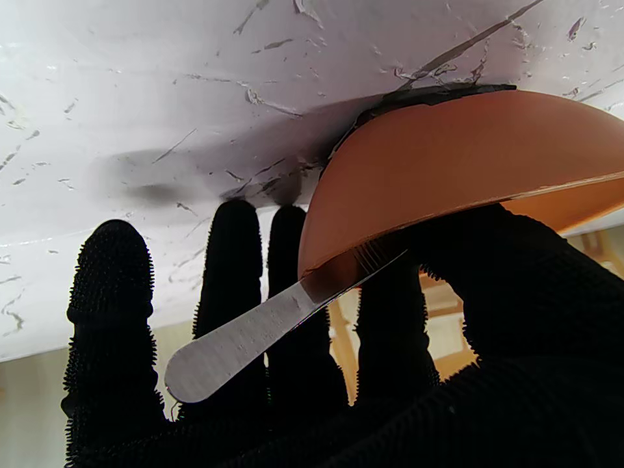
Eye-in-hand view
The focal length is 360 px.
Operator: How far into the scene is the point at (176,65), counting from the camera? A rough figure will do.
Robot: Along the camera's viewing axis, the point at (176,65) is 70 millimetres out.
Operator: How far into the scene is the point at (328,106), counting from the camera? A rough figure will do.
Robot: Along the camera's viewing axis, the point at (328,106) is 92 millimetres out.
Operator: How far into the scene is the point at (47,48), counting from the camera? A rough figure will do.
Robot: Along the camera's viewing axis, the point at (47,48) is 61 millimetres out.
Operator: How far into the scene is the point at (16,242), counting from the camera? A rough figure will do.
Robot: Along the camera's viewing axis, the point at (16,242) is 130 millimetres out.
Operator: How far into the scene is the point at (321,47), counting from the camera? A rough figure will do.
Robot: Along the camera's viewing axis, the point at (321,47) is 73 millimetres out.
Operator: How far into the scene is the point at (49,49), counting from the camera? A rough figure will do.
Robot: Along the camera's viewing axis, the point at (49,49) is 61 millimetres out.
